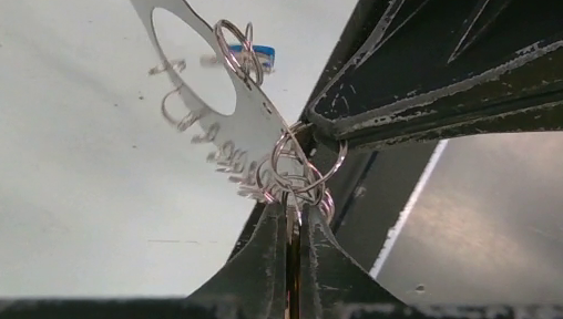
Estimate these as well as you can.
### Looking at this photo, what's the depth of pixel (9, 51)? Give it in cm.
35.8 centimetres

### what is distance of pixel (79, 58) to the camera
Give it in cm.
37.2 centimetres

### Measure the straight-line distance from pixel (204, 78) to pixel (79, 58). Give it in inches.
3.8 inches

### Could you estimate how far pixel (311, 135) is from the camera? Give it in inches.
5.2 inches

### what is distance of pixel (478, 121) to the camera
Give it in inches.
4.7 inches

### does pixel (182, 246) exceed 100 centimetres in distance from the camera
nope

